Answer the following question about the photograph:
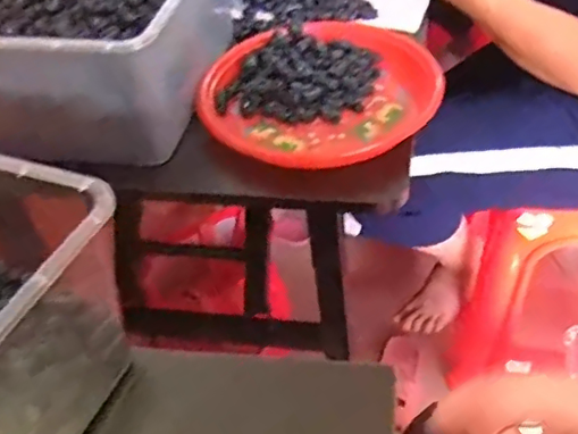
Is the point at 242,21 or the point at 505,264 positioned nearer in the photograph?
the point at 242,21

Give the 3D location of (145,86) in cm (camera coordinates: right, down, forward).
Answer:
(-12.0, -11.0, 55.5)

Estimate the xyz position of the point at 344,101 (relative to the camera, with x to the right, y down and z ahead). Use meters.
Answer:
(0.058, -0.119, 0.662)

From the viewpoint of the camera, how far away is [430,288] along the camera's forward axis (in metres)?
1.24

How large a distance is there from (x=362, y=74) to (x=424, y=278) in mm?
640

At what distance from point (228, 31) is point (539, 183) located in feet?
1.56

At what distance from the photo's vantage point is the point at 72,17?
69.2 cm

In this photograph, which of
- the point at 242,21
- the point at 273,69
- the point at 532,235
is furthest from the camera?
the point at 532,235

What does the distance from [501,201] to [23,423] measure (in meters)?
0.73

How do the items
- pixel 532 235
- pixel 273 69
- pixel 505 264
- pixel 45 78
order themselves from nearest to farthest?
pixel 45 78 < pixel 273 69 < pixel 532 235 < pixel 505 264

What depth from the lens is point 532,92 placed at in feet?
2.83

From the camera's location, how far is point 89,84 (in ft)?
1.82

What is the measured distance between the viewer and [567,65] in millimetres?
722

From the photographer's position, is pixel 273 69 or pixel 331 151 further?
pixel 273 69

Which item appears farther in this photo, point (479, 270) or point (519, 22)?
point (479, 270)

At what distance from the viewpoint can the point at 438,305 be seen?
1.24 metres

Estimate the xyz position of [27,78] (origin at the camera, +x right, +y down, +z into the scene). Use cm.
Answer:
(-21.9, -11.7, 56.4)

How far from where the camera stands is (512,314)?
3.573ft

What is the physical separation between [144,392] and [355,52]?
42.1cm

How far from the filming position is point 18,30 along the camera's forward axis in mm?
678

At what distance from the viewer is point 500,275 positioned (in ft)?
3.57

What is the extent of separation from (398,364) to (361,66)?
772mm

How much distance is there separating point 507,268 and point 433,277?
0.634 feet
